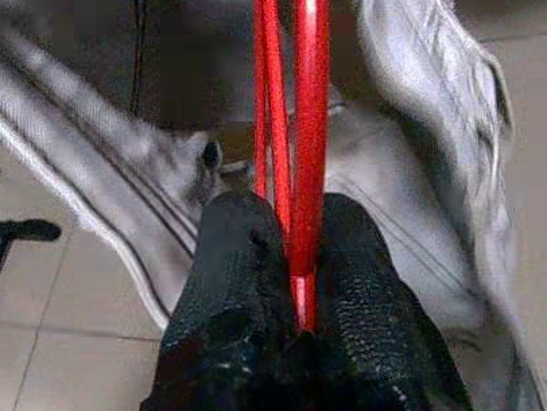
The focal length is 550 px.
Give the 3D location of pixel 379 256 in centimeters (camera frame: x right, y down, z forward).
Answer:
(1.4, 0.7, 7.4)

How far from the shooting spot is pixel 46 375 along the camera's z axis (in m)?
0.924

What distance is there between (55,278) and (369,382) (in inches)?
40.31

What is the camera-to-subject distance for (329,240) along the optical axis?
77 mm

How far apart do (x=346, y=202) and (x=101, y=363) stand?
35.57 inches

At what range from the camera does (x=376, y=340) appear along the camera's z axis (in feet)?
0.204

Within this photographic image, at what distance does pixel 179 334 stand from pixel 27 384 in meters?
1.003

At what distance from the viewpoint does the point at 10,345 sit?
3.183 ft

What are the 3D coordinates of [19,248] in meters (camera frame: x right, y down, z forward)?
(-0.501, 0.084, 1.049)

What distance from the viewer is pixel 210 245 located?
0.075 meters

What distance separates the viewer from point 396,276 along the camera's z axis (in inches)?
2.86

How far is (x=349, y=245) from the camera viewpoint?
0.246ft

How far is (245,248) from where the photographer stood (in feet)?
0.237

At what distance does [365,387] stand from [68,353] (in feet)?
3.170

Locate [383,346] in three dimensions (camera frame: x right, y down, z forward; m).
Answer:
(0.012, 0.016, 0.062)

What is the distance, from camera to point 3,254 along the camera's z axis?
3.472 feet
